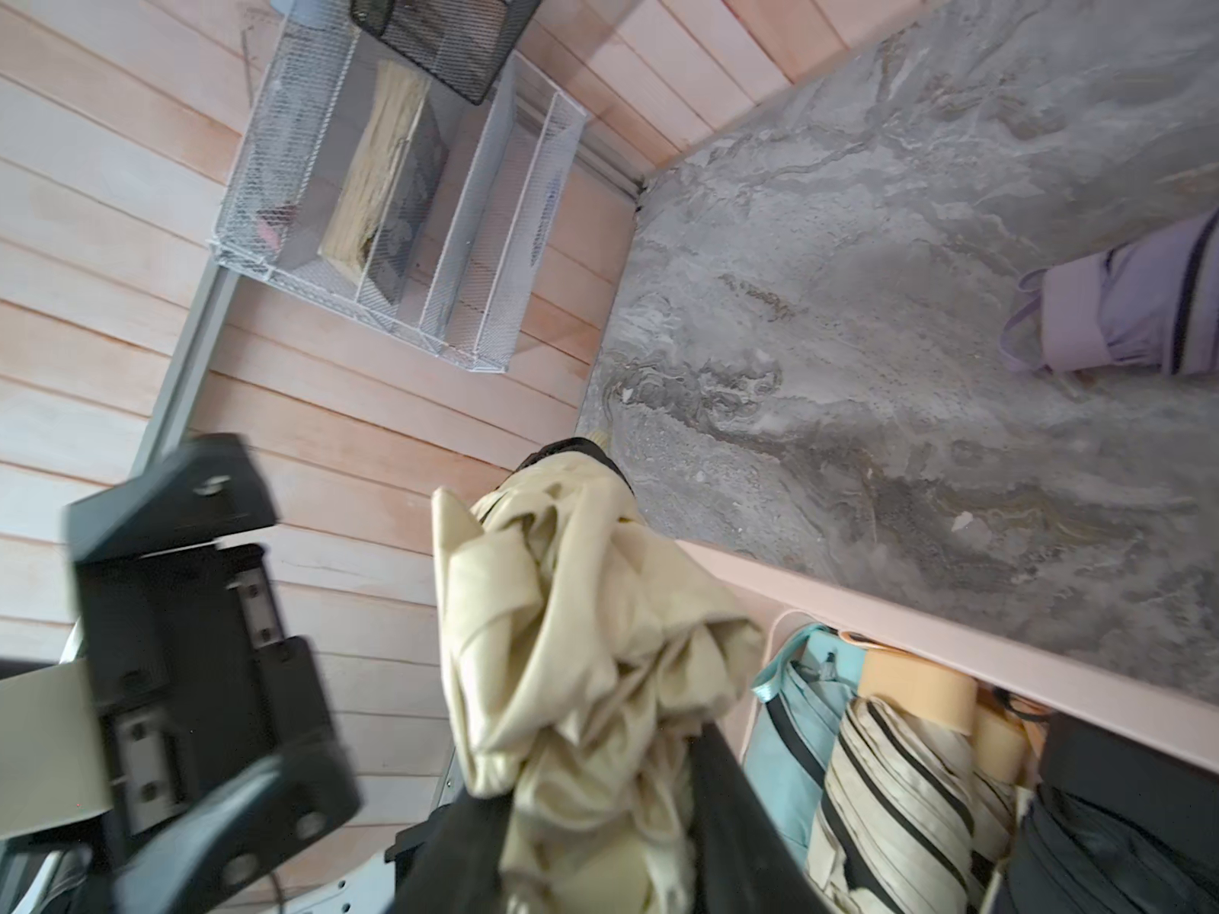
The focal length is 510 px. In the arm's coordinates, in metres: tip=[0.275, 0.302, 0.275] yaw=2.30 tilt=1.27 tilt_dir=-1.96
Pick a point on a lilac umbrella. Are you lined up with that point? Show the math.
Lilac umbrella: at (1211, 309)
Going straight down, the gripper lands at: (1027, 777)
Error right in the image: about 0.110 m
Error up in the image: about 0.152 m
Image right, in the arm's axes = (cos(yaw), sin(yaw)) = (cos(2.30), sin(2.30)) = (-0.666, 0.746)
Image up, in the arm's axes = (-sin(yaw), cos(yaw)) = (-0.746, -0.666)
Move = error right * image right + error up * image up = 0.110 * (-0.666, 0.746) + 0.152 * (-0.746, -0.666) = (-0.187, -0.019) m
Target = tip + move = (0.275, 0.302) + (-0.187, -0.019) = (0.088, 0.283) m
Distance to move = sqrt((-0.187)^2 + (-0.019)^2) = 0.188 m
Lined up (within 0.02 m)? 0.188 >= 0.02, so no
